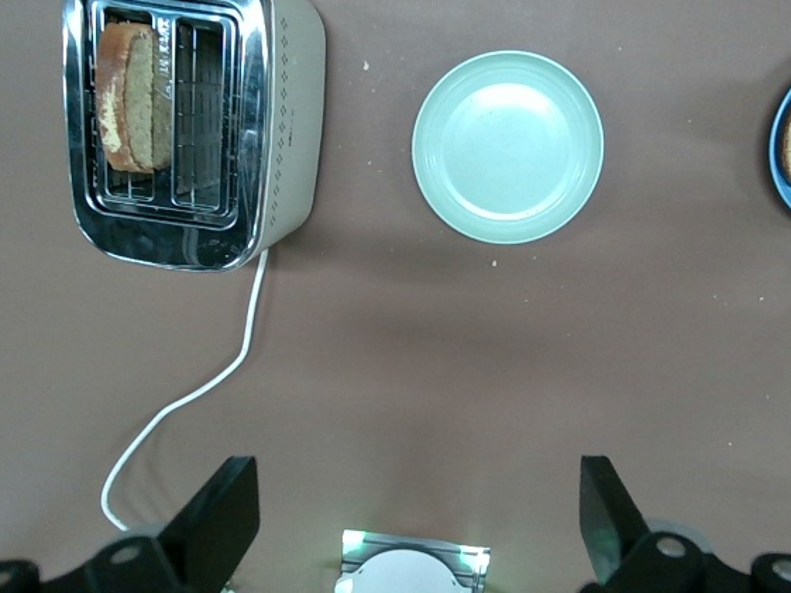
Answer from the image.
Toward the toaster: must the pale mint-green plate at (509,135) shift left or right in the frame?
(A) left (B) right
A
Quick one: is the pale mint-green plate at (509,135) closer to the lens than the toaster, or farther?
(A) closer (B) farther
B
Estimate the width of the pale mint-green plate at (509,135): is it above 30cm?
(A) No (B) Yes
A
